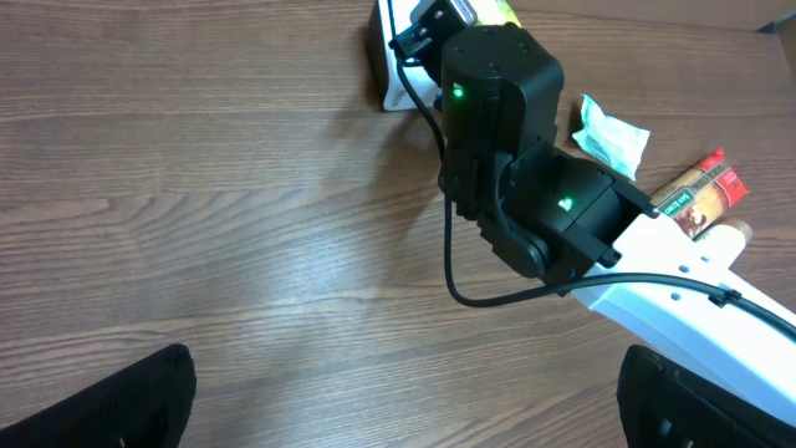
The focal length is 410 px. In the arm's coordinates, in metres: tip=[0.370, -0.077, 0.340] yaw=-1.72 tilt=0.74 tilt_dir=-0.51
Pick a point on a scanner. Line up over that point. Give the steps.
Scanner: at (401, 87)
Spot straight below the gripper: (292, 328)
Error right in the picture ≈ 0.097 m
Error up in the picture ≈ 0.266 m
Picture right, in the arm's axes = (cos(yaw), sin(yaw)) = (cos(-1.72), sin(-1.72)) = (-0.149, -0.989)
Picture up, in the arm's axes = (-sin(yaw), cos(yaw)) = (0.989, -0.149)
Move = error right × picture right + error up × picture up = 0.097 × (-0.149, -0.989) + 0.266 × (0.989, -0.149) = (0.249, -0.136) m
Goal = tip + move = (0.370, -0.077) + (0.249, -0.136) = (0.619, -0.213) m
Distance to move = √(0.249² + (-0.136)²) = 0.284 m
Already lined up (within 0.02 m)? 0.284 ≥ 0.02, so no
